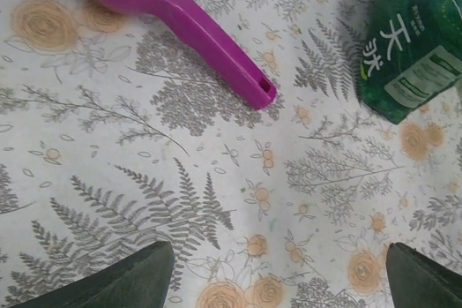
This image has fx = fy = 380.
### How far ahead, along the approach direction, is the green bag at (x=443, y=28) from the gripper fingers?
23.1 centimetres.

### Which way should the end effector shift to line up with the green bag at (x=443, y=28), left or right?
Right.

